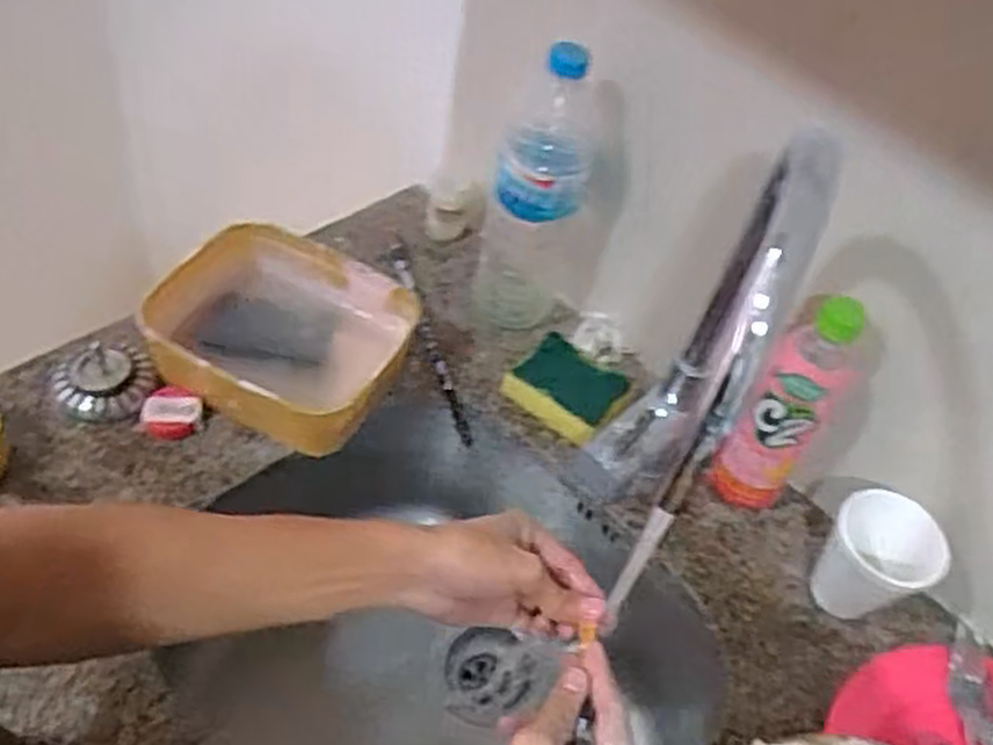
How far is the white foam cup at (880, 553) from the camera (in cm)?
66.9
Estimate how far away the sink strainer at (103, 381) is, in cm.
70.2
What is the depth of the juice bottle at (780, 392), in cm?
67.7
